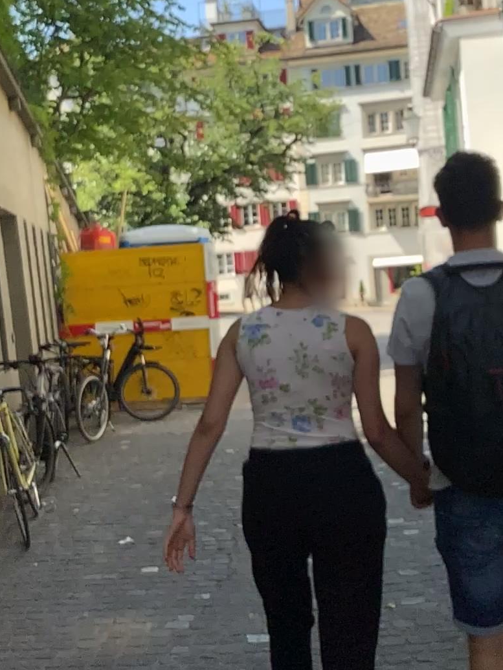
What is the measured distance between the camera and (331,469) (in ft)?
9.14

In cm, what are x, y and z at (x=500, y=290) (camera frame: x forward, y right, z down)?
(250, 60, -11)

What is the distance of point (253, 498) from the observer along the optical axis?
9.37 ft

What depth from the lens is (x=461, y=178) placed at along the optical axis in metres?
2.66

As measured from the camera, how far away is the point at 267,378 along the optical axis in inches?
109

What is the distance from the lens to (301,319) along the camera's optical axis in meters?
2.81

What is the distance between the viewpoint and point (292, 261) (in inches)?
111

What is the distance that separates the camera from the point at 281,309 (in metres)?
2.84

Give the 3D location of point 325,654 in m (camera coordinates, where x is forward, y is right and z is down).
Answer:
(2.79, 0.20, 0.83)

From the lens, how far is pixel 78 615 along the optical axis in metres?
5.03

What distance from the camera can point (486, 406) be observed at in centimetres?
238
